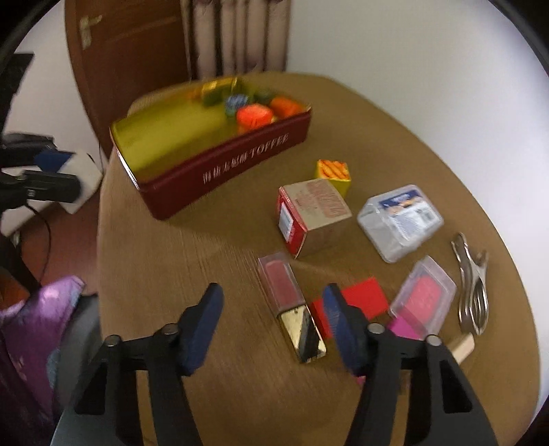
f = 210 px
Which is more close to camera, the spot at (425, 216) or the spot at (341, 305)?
The spot at (341, 305)

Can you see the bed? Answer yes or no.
No

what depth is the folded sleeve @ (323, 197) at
I'd need a view that shows the folded sleeve, and this one doesn't.

